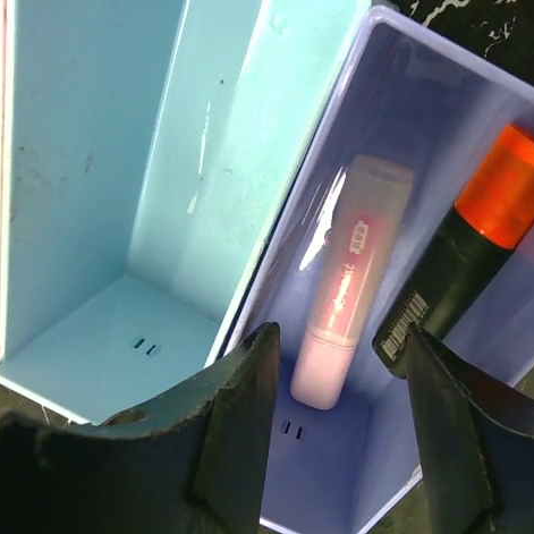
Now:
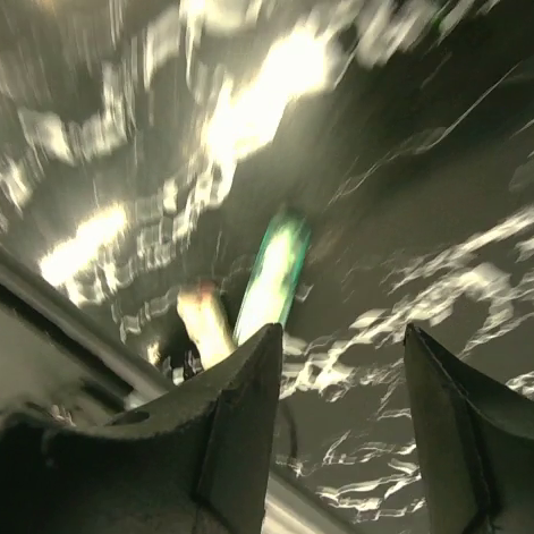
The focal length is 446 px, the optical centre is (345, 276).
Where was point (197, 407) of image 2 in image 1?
on the gripper
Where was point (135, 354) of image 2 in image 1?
out of view
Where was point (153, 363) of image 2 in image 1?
out of view
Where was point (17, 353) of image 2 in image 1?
out of view
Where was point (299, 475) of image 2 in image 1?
out of view
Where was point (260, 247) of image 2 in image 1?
out of view
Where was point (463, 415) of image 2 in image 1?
on the gripper
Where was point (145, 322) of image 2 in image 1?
out of view
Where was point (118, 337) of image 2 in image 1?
out of view
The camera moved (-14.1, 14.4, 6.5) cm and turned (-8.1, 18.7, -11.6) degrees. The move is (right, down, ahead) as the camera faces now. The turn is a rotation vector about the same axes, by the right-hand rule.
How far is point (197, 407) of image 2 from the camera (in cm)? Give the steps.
In image 1: it moves with the camera, so can't triangulate
Depth ≈ 8.1 cm
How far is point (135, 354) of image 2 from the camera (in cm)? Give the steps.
In image 1: out of view, so can't triangulate
Depth ≈ 30.1 cm
